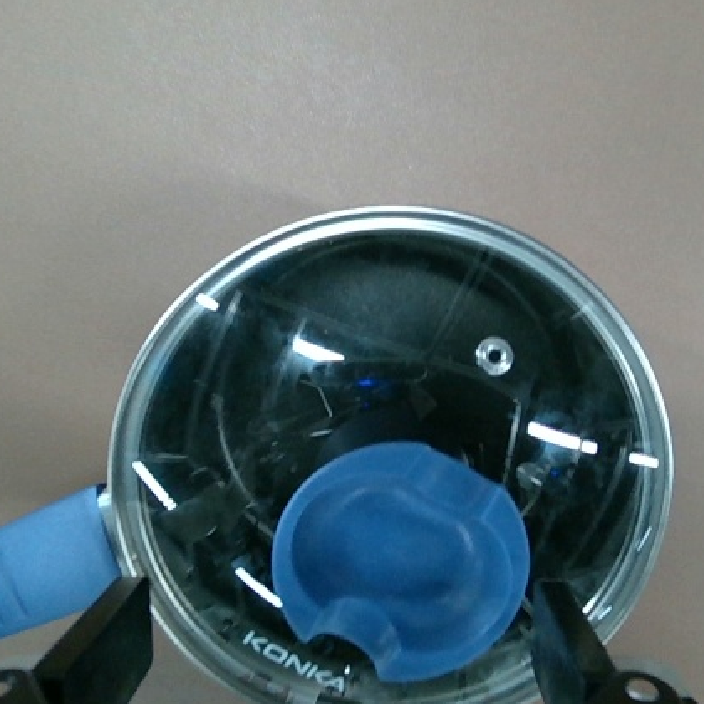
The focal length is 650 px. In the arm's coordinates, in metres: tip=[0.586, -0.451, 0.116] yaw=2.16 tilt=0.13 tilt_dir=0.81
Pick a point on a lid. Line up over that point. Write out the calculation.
Lid: at (359, 329)
Where the gripper would land: (344, 591)
Offset right in the picture ≈ 0.004 m
Offset up in the picture ≈ 0.059 m
Picture right, in the arm's axes = (cos(yaw), sin(yaw)) = (cos(2.16), sin(2.16)) = (-0.556, 0.831)
Picture up, in the arm's axes = (-sin(yaw), cos(yaw)) = (-0.831, -0.556)
Move = offset right · picture right + offset up · picture up = 0.004 · (-0.556, 0.831) + 0.059 · (-0.831, -0.556) = (-0.051, -0.029) m
Goal = tip + move = (0.586, -0.451) + (-0.051, -0.029) = (0.535, -0.480) m
Length of the move = √((-0.051)² + (-0.029)²) = 0.059 m
Lined up before moving (within 0.02 m)? 0.059 ≥ 0.02, so no
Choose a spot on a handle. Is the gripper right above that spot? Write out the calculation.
Handle: at (39, 569)
Where the gripper would land: (344, 591)
Offset right in the picture ≈ -0.097 m
Offset up in the picture ≈ -0.014 m, ignoring height (the point only appears above the landing spot because of the viewpoint)
Picture right, in the arm's axes = (cos(yaw), sin(yaw)) = (cos(2.16), sin(2.16)) = (-0.556, 0.831)
Picture up, in the arm's axes = (-sin(yaw), cos(yaw)) = (-0.831, -0.556)
Move = offset right · picture right + offset up · picture up = -0.097 · (-0.556, 0.831) + (-0.014) · (-0.831, -0.556) = (0.066, -0.073) m
Goal = tip + move = (0.586, -0.451) + (0.066, -0.073) = (0.652, -0.524) m
Length of the move = √(0.066² + (-0.073)²) = 0.098 m
Lined up (within 0.02 m)? 0.098 ≥ 0.02, so no
